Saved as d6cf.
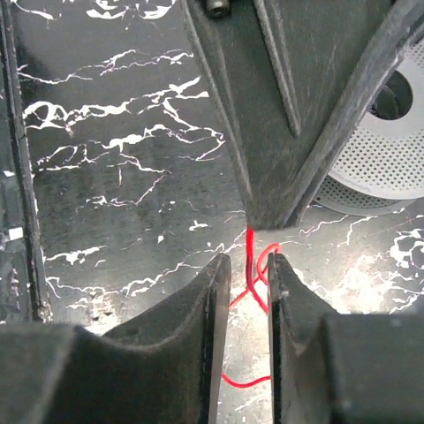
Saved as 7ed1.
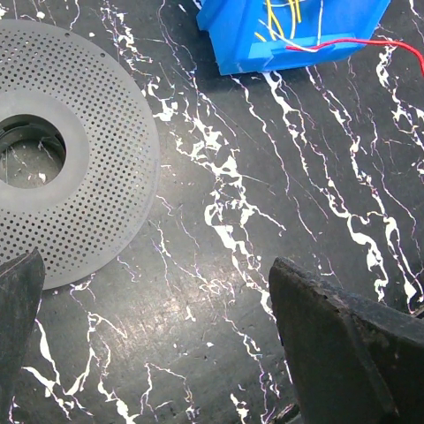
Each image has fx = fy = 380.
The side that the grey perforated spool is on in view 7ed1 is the left.
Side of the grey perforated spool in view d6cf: right.
